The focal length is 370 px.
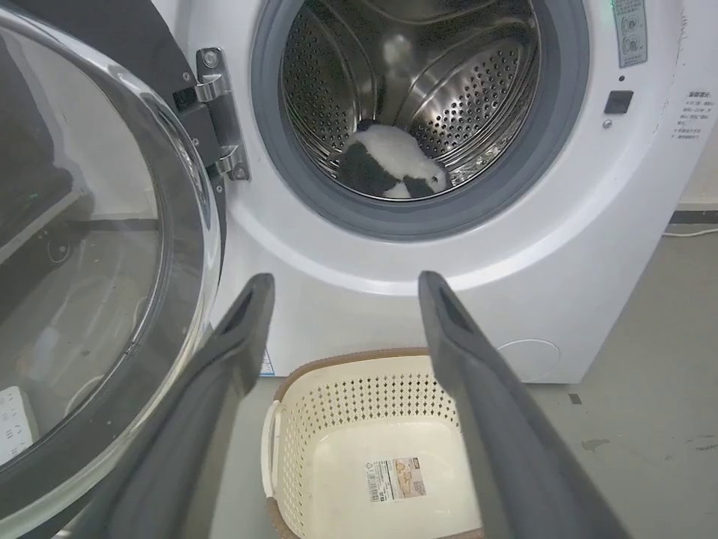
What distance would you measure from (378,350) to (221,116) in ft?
1.22

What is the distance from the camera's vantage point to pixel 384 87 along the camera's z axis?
2.317 feet

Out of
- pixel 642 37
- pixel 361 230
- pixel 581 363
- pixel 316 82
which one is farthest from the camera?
pixel 316 82

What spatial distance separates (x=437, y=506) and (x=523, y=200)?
428mm

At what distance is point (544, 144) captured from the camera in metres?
0.39

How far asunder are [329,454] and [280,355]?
17.4 centimetres

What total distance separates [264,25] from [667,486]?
78.8 centimetres

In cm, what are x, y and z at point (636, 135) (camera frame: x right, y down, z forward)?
(29.2, -14.0, 37.5)

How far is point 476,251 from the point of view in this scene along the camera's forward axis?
48.2 centimetres

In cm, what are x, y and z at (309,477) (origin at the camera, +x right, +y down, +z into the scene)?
(-7.4, 30.9, 54.5)

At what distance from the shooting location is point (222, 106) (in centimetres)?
37.9

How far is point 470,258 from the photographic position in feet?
1.61

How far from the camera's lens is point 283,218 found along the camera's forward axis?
0.47 m

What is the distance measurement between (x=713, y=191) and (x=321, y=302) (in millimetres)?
1124

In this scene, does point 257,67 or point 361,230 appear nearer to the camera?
point 257,67

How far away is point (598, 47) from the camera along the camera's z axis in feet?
1.09

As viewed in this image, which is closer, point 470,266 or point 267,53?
point 267,53

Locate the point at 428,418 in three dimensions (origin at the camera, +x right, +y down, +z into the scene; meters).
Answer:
(0.112, 0.244, 0.602)

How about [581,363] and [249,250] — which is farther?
[581,363]

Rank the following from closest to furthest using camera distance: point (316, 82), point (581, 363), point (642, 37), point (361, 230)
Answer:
point (642, 37), point (361, 230), point (581, 363), point (316, 82)

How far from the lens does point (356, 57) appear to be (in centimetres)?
67.3

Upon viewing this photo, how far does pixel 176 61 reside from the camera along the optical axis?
30.7 cm

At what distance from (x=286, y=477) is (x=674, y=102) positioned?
0.59m
